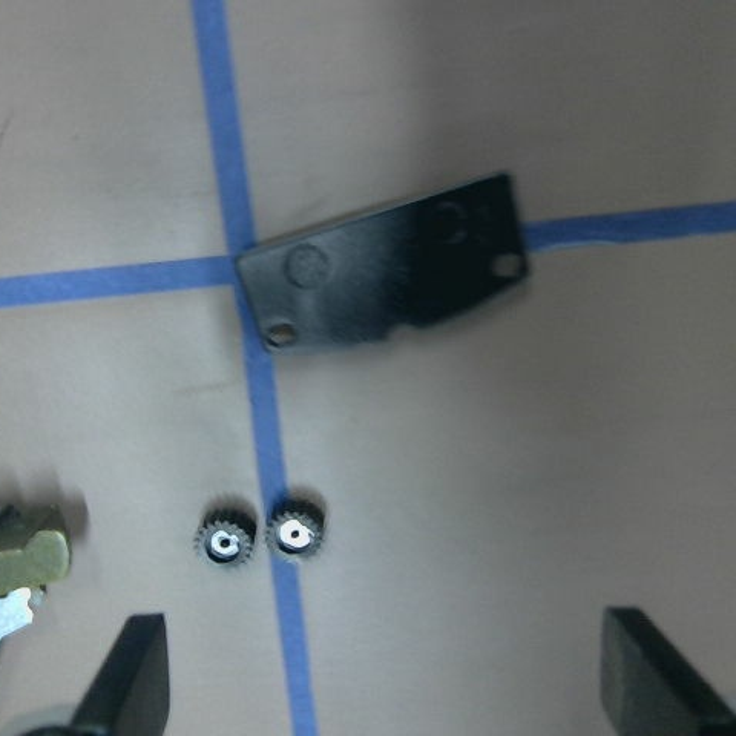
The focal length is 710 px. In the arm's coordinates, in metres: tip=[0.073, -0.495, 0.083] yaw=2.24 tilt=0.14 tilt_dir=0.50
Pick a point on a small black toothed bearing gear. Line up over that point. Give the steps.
Small black toothed bearing gear: at (226, 532)
Spot straight below the gripper: (367, 460)
Gap right in the image: about -0.051 m
Gap up in the image: about -0.024 m
Image right, in the arm's axes = (cos(yaw), sin(yaw)) = (cos(2.24), sin(2.24)) = (-0.620, 0.784)
Image up, in the arm's axes = (-sin(yaw), cos(yaw)) = (-0.784, -0.620)
Move = gap right * image right + gap up * image up = -0.051 * (-0.620, 0.784) + (-0.024) * (-0.784, -0.620) = (0.050, -0.025) m
Goal = tip + move = (0.073, -0.495) + (0.050, -0.025) = (0.123, -0.520) m
Length of the move = sqrt(0.050^2 + (-0.025)^2) = 0.056 m
Lined up before the move (within 0.02 m)? 0.056 >= 0.02, so no
